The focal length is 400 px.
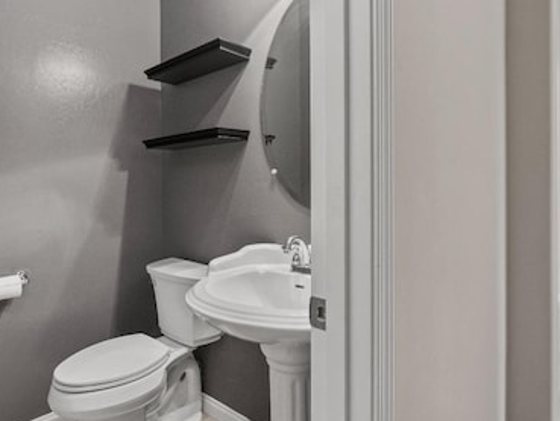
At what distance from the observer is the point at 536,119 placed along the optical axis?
1503 millimetres

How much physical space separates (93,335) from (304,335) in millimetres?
1322

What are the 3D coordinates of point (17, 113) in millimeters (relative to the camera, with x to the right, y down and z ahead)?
(-1151, -426, 1610)

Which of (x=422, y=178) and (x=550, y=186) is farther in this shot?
(x=550, y=186)

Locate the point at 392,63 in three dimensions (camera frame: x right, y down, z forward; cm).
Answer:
(18, -25, 67)

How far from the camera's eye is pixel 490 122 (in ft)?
4.26

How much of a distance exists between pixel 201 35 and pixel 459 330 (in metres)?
1.69

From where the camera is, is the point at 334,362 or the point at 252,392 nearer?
the point at 334,362

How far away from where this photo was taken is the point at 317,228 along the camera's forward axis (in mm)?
696

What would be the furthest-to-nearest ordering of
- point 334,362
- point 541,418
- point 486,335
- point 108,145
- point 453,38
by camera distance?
1. point 108,145
2. point 541,418
3. point 486,335
4. point 453,38
5. point 334,362

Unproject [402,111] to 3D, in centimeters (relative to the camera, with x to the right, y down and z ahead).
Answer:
(21, -18, 71)

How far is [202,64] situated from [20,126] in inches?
33.6

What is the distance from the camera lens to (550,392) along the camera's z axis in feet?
5.22

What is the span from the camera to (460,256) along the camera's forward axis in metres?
1.05

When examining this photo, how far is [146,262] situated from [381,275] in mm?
1704

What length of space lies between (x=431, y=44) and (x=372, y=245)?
47 cm

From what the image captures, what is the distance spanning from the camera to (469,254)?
113cm

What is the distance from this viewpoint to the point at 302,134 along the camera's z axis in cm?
162

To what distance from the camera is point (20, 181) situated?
1.64 meters

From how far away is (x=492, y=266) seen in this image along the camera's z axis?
53.7 inches

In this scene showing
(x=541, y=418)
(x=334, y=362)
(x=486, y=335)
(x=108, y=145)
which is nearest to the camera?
(x=334, y=362)

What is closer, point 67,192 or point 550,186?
point 550,186

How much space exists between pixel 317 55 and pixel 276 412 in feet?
3.73
